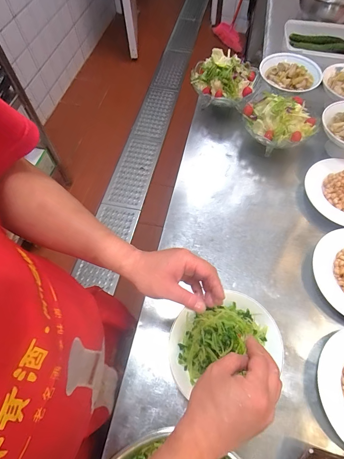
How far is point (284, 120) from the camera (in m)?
0.746
